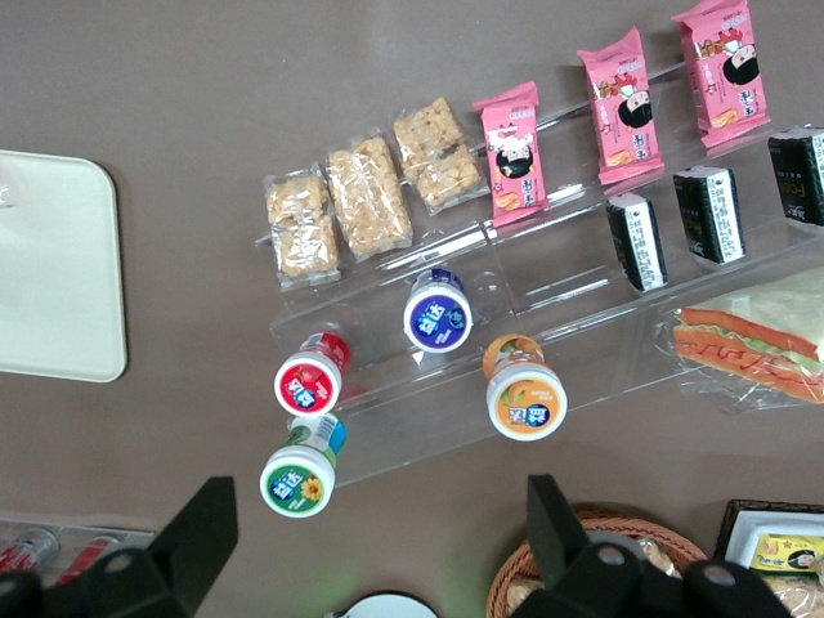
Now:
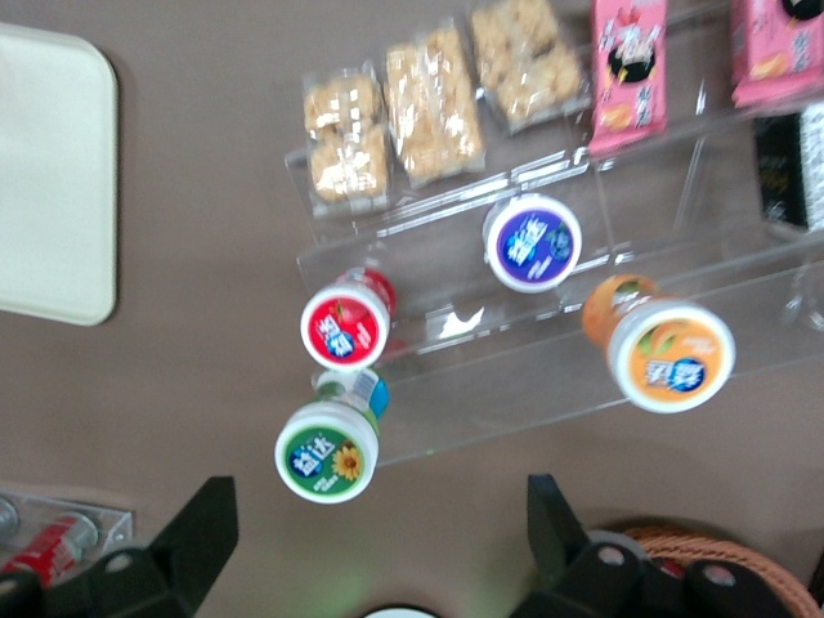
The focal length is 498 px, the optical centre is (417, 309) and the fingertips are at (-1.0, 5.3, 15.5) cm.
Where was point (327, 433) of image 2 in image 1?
[297, 469]
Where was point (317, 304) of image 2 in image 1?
[285, 370]
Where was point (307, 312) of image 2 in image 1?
[278, 375]
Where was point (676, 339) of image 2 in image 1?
[526, 392]
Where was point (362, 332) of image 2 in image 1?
[320, 388]
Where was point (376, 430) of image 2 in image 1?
[333, 463]
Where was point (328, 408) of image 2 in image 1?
[297, 451]
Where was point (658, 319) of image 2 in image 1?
[512, 381]
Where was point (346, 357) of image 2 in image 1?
[311, 407]
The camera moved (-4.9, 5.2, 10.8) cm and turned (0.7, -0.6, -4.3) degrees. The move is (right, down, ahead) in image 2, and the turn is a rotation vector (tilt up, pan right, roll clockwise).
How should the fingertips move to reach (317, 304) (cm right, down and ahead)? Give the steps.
In image 1: (285, 370)
Lens distortion: small
Corrected for the turn = (285, 370) rotated by (-0.7, 0.6, 4.3) degrees = (286, 366)
Parallax in y = 366 − 304 = 62 px
Pixels from centre = 366 − 309 = 57 px
Depth = (focal length × move down − pixels from centre × move ahead) ÷ parallax = (498 × 5.2 − 57 × 10.8) ÷ 62 = (2589.6 − 615.6) ÷ 62 = 1974 ÷ 62 = 31.8 cm
Right of the camera = (x − centre x) × depth ÷ focal length = (317 − 417) × 31.8 ÷ 498 = -6.4 cm
Down from the camera = (y − centre y) × depth ÷ focal length = (304 − 309) × 31.8 ÷ 498 = -0.3 cm
From the fingertips = (right, down, depth) − fingertips = (-6.4, -0.3, 31.8) − (-1.0, 5.3, 15.5) = (-5.4, -5.6, 16.3) cm
Between the fingers? no
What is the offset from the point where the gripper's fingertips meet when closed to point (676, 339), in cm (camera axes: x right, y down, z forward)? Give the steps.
In image 1: (526, 392)
Lens distortion: small
Corrected for the turn = (526, 392) rotated by (-0.7, 0.6, 4.3) degrees = (525, 407)
Parallax in x = 525 − 676 = -151 px
Pixels from centre = 525 − 417 = 108 px
Depth = (focal length × move right − pixels from centre × move ahead) ÷ parallax = (498 × (-4.9) − 108 × 10.8) ÷ (-151) = (-2440.2 − 1166.4) ÷ (-151) = -3606.6 ÷ (-151) = 23.9 cm
Right of the camera = (x − centre x) × depth ÷ focal length = (676 − 417) × 23.9 ÷ 498 = 12.4 cm
Down from the camera = (y − centre y) × depth ÷ focal length = (339 − 309) × 23.9 ÷ 498 = 1.4 cm
From the fingertips = (right, down, depth) − fingertips = (12.4, 1.4, 23.9) − (-1.0, 5.3, 15.5) = (13.4, -3.9, 8.4) cm
Between the fingers? no
